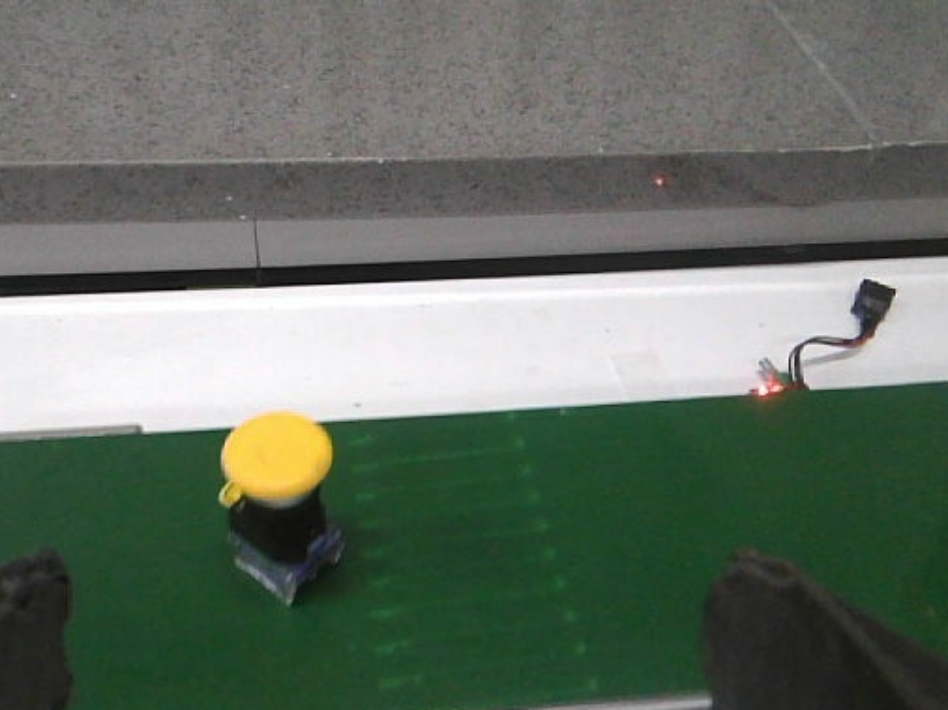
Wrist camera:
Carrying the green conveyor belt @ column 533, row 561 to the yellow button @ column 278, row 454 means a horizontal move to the left in the frame.
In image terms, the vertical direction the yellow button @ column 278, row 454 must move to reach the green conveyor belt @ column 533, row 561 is down.
